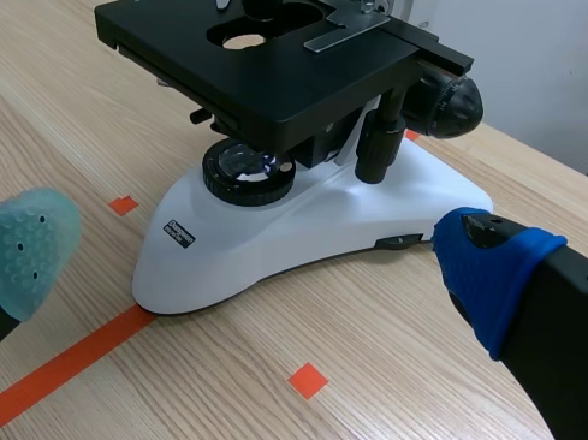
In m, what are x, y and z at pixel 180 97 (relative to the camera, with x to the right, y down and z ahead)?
(-0.125, -0.136, 0.520)

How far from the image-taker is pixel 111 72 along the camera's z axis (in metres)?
0.540

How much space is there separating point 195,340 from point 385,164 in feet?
0.576

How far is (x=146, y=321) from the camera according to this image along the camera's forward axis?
32.7cm

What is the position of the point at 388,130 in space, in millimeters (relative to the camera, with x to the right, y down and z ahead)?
(59, -56, 294)

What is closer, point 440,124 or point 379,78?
point 379,78

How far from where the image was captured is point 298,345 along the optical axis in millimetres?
330

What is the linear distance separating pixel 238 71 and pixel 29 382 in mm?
231

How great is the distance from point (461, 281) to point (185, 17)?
208 millimetres

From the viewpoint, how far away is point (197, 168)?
341 mm

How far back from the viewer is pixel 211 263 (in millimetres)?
305

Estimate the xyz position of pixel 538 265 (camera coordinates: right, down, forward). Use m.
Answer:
(0.045, 0.008, 0.086)

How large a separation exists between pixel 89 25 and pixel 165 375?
50.6 centimetres

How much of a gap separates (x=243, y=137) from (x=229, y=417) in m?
0.180

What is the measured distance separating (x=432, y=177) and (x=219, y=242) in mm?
182

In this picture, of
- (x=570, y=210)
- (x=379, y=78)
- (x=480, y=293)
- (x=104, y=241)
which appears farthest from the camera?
(x=570, y=210)

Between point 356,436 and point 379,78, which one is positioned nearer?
point 379,78

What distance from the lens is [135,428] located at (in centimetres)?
27.9

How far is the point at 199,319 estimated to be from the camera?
13.14 inches

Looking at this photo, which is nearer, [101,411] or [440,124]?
[101,411]

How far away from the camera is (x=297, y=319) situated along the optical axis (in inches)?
13.53

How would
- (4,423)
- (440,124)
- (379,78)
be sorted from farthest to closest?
(440,124), (4,423), (379,78)

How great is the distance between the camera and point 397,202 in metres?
0.361
